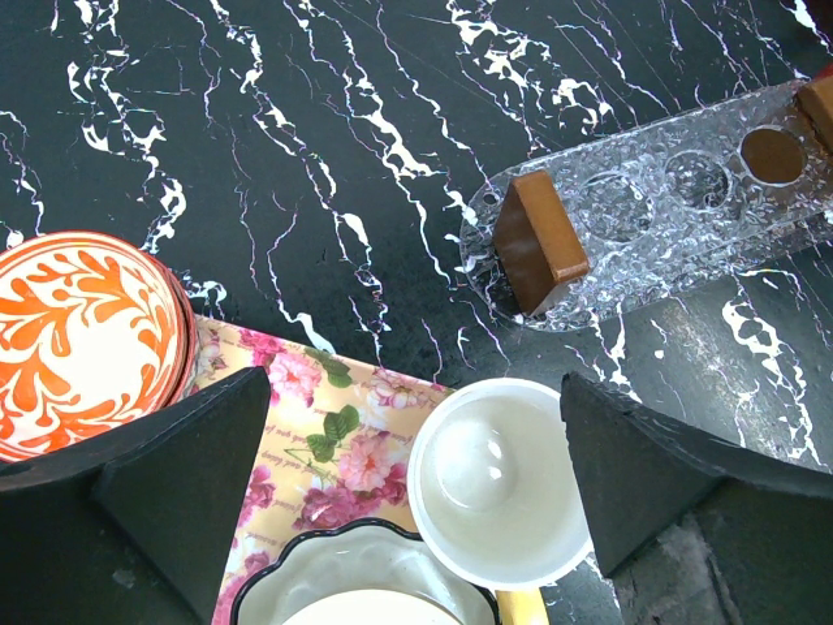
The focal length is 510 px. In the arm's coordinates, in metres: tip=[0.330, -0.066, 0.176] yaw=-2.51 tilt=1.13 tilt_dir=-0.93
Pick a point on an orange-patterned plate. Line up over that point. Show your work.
Orange-patterned plate: at (91, 324)
Where the gripper would land: (415, 419)
Offset right in the picture: about -0.186 m
Offset up in the picture: about 0.047 m
Picture right, in the arm's axes = (cos(yaw), sin(yaw)) = (cos(-2.51), sin(-2.51)) = (-0.807, -0.590)
Picture up, in the arm's axes = (-sin(yaw), cos(yaw)) = (0.590, -0.807)
Move = offset right * picture right + offset up * picture up = -0.186 * (-0.807, -0.590) + 0.047 * (0.590, -0.807) = (0.178, 0.072) m
Target = tip + move = (0.330, -0.066) + (0.178, 0.072) = (0.508, 0.006) m
Distance to move = sqrt(0.178^2 + 0.072^2) = 0.192 m
Already lined up (within 0.02 m)? 0.192 >= 0.02, so no
